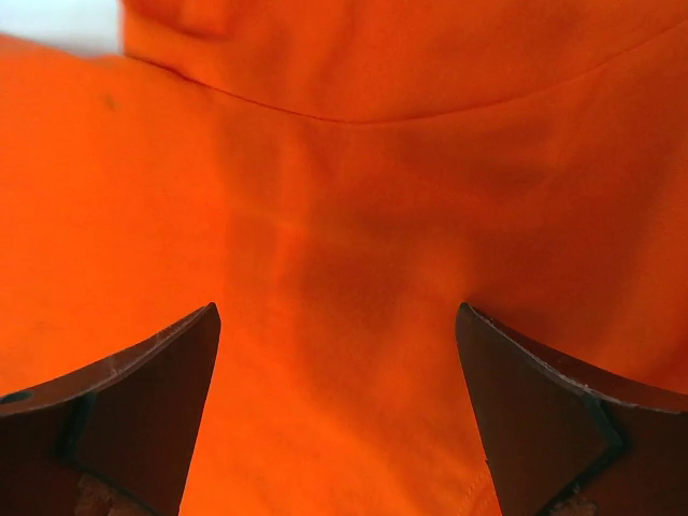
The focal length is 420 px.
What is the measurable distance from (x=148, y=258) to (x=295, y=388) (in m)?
0.09

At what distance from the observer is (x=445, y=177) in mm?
149

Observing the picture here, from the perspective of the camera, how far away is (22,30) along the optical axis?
20.5 centimetres

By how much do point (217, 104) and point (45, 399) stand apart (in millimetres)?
135

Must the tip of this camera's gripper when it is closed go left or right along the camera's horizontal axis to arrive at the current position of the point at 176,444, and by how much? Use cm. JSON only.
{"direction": "left", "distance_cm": 4.2}

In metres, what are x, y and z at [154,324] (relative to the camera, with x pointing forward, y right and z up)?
(0.207, -0.093, -0.032)

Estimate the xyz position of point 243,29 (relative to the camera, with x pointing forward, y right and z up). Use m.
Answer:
(0.162, -0.038, 0.089)

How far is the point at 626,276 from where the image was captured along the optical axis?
136 millimetres

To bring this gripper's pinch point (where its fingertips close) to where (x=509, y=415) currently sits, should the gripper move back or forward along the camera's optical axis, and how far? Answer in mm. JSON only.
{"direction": "back", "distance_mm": 45}

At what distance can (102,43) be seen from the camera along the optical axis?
19.0 cm

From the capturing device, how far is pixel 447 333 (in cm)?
15.9

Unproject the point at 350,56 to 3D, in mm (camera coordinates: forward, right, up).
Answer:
(151, 3, 73)

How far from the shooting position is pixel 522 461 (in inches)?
3.79

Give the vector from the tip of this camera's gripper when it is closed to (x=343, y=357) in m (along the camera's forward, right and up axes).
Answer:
(0.026, 0.002, -0.020)

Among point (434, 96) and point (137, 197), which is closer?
point (434, 96)

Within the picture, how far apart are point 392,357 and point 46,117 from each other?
0.21 m

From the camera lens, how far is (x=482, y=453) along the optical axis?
0.526 feet

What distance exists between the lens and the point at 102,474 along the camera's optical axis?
77 millimetres

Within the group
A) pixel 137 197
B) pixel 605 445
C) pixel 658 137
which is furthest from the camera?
pixel 137 197

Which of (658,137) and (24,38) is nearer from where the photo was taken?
(658,137)

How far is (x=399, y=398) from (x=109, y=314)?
154 mm

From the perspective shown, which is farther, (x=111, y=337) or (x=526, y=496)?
(x=111, y=337)

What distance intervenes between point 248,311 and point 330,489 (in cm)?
8.8

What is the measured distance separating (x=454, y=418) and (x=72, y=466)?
0.13m

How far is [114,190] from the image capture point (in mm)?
201

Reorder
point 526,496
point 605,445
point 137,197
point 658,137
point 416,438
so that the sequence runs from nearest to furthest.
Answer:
point 605,445
point 526,496
point 658,137
point 416,438
point 137,197

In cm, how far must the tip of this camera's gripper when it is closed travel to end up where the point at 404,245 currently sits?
3.8
